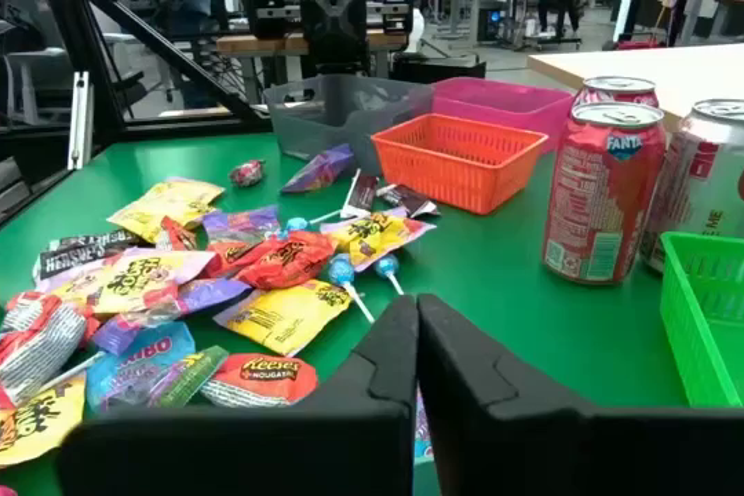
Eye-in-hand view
Do your fingertips sit right of the orange basket at pixel (448, 160)? Return a boolean. -> False
In the image, does the green basket at pixel (736, 291) appear to the left of the gripper? Return a boolean. -> False
With respect to the picture, does the green basket at pixel (736, 291) head down or up to reach the orange basket at pixel (448, 160)? -> Up
Can you tell me whether moving the gripper 5 inches forward would leave its fingertips short of the green basket at pixel (736, 291)? Return a boolean. -> True
